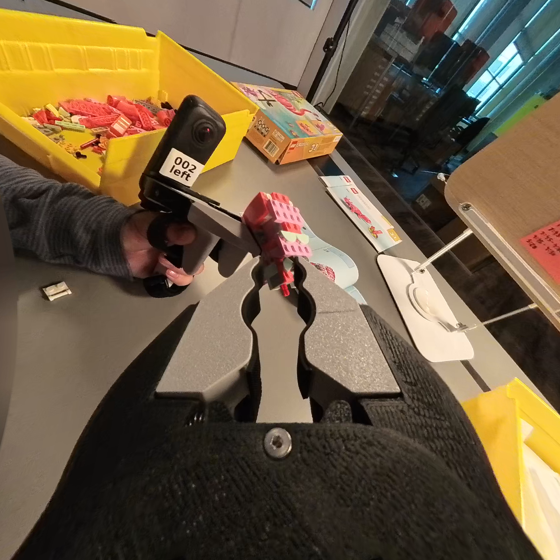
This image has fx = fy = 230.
(1) Given 12 centimeters, is the point at (208, 352) nearer the camera than that?
Solution: Yes
(2) Given 28 centimeters, is the point at (341, 208) nearer the camera than that?
Solution: No
(3) Given 6.5 centimeters, is the point at (256, 199) nearer the camera than that?
Solution: No
(4) Given 480 centimeters, is the point at (257, 46) nearer the camera than that?
Solution: Yes
(5) Given 15 centimeters, is the point at (73, 282) nearer the camera than that?
Solution: No
(6) Given 200 centimeters, is the point at (523, 68) nearer the camera than that?
Solution: No
(7) Give me the depth of the point at (138, 537). Tell me briefly.
Solution: The estimated depth of the point at (138, 537) from the camera is 3.9 centimeters.
